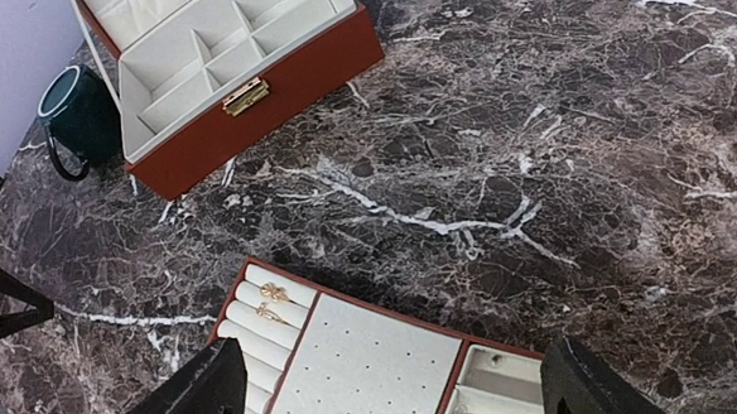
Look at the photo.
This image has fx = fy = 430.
- Does the right side of the frame lie nearer to the wooden box at pixel 206,8 than the left side does?
= no
- Which direction in the picture, left or right, would the dark green cup travel if it were pushed directly toward the gripper?
= right
- To tow the wooden box at pixel 206,8 further from the centre of the photo, which side of it should the rope be tied to, left or right?
= left
- If this photo were rotated 360 degrees, which side would the dark green cup be on, right or left?
= left
